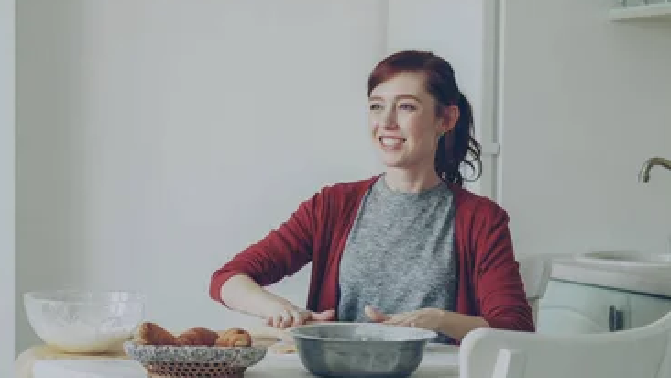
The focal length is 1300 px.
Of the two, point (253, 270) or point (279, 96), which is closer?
point (253, 270)

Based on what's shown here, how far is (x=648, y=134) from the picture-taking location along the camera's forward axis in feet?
11.1

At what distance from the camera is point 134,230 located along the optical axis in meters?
3.35

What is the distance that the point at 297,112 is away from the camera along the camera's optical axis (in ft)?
11.6

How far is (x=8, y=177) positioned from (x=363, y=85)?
3.62 ft

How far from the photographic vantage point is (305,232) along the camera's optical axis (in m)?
2.64

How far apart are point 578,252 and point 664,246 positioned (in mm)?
259

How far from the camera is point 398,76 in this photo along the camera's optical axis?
2.57 meters

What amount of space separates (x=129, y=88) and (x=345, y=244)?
0.98 meters

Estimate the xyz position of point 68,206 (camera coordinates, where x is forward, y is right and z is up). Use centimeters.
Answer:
(326, -67, -4)

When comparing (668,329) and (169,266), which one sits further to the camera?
(169,266)

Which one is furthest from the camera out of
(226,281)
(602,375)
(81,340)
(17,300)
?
(17,300)

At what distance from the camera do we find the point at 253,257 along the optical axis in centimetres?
258

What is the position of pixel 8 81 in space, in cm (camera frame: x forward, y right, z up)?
(296, -75, 25)

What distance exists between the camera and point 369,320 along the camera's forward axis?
2.36 metres

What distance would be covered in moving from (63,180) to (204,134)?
1.32 ft

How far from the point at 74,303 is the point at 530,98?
5.03ft

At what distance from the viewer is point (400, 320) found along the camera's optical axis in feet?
7.04

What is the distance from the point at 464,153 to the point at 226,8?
3.32ft

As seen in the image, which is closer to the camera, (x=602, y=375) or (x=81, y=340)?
(x=602, y=375)

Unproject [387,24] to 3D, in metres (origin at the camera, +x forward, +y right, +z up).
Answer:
(3.66, 0.15, 0.46)

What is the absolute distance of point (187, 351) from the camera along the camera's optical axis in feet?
5.87

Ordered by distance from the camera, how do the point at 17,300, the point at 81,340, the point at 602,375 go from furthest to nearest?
the point at 17,300 > the point at 81,340 > the point at 602,375
